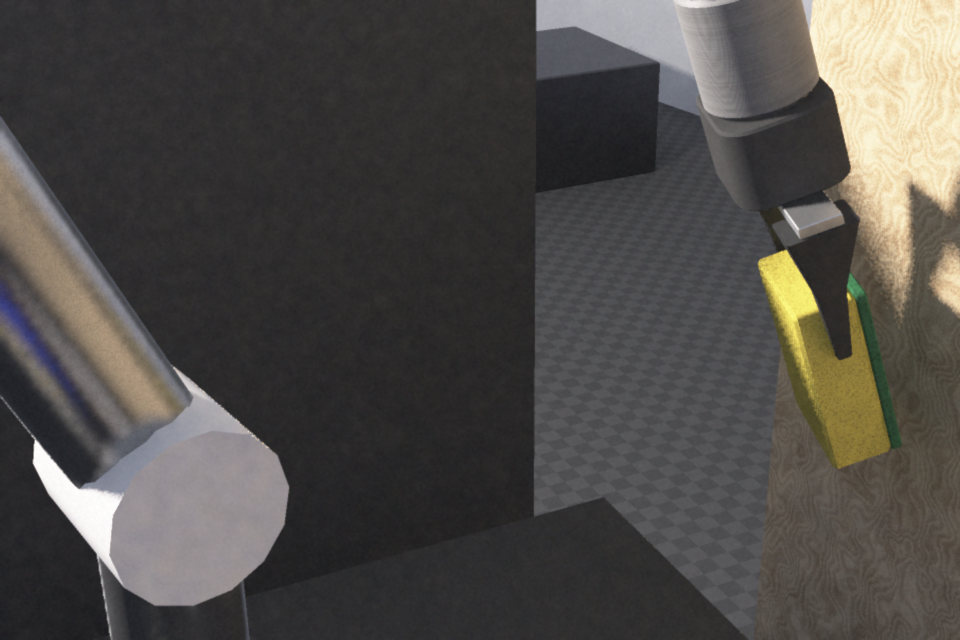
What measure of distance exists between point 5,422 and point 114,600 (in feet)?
0.98

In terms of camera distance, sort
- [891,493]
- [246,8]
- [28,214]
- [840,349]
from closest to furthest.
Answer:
[28,214]
[840,349]
[246,8]
[891,493]

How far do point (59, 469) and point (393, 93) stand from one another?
375mm

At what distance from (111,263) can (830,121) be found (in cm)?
39.6

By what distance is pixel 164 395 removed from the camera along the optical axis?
18.35 inches

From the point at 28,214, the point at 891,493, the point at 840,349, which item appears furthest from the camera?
the point at 891,493

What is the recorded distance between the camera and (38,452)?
50.4 cm

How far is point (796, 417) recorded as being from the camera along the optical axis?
0.86 m

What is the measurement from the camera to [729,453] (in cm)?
224.3

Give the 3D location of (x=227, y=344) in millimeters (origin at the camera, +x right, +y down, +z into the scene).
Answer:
(-151, 15, 806)

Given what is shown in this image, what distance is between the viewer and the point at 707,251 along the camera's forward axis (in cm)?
302.9

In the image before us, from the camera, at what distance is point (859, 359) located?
68.7cm

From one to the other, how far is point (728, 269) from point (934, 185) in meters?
2.25

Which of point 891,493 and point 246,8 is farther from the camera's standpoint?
point 891,493

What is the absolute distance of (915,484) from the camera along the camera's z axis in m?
0.77

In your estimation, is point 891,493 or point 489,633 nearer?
point 489,633

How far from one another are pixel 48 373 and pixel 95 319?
23mm

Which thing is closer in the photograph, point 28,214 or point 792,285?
point 28,214

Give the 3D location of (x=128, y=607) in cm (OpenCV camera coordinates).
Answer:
(-12.9, 10.6, 49.7)

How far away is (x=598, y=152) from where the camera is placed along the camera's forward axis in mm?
3416

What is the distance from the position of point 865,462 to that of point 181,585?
0.47m

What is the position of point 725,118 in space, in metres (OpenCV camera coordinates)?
(0.115, -0.095, 0.634)

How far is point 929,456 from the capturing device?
2.460 ft
